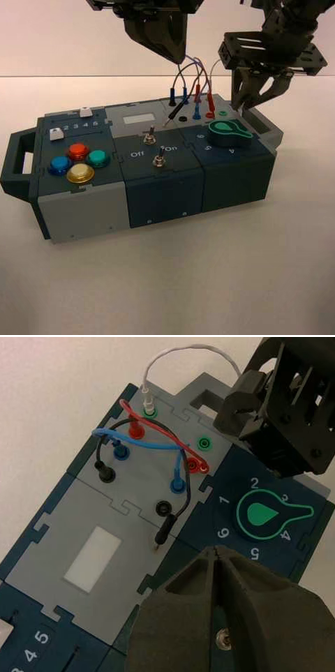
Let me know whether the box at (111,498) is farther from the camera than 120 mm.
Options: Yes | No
Yes
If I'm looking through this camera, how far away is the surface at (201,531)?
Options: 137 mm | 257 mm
257 mm
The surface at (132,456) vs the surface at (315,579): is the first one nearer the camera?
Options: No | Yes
Yes
